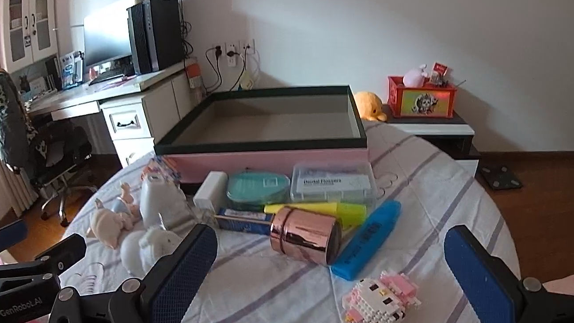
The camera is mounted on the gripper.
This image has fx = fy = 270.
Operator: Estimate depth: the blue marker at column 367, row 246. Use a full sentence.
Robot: The range from the camera to the blue marker at column 367, row 246 is 22.8 centimeters.
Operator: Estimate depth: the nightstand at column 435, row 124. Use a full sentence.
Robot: The range from the camera to the nightstand at column 435, row 124 is 124.7 centimeters.
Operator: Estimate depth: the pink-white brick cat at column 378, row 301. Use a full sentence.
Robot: The range from the camera to the pink-white brick cat at column 378, row 301 is 16.5 centimeters.
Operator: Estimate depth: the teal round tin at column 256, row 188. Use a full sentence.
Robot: The range from the camera to the teal round tin at column 256, row 188 is 28.5 centimeters.
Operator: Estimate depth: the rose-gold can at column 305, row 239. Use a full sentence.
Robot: The range from the camera to the rose-gold can at column 305, row 239 is 21.3 centimeters.
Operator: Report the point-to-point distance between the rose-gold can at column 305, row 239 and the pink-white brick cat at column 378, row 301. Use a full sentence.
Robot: The Euclidean distance from the rose-gold can at column 305, row 239 to the pink-white brick cat at column 378, row 301 measures 7.8 centimeters.
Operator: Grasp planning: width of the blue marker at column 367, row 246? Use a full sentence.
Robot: The breadth of the blue marker at column 367, row 246 is about 2.7 centimeters.
